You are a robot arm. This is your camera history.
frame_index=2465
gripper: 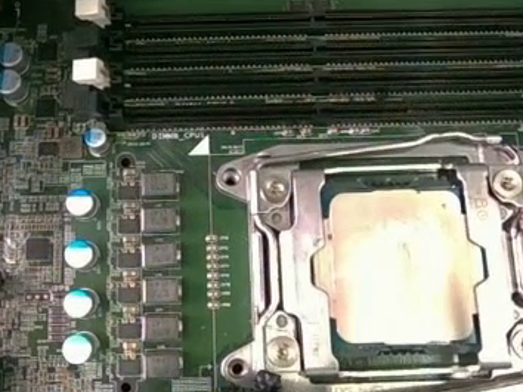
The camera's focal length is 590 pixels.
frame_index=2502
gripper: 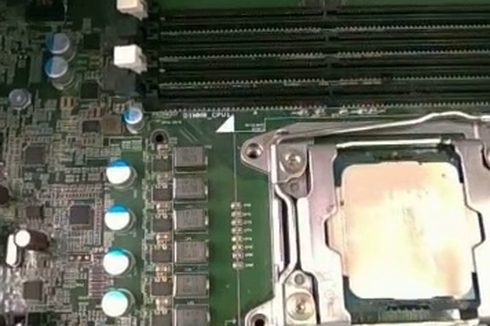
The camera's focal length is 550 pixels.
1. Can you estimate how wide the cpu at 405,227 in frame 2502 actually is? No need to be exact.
Around 5 cm
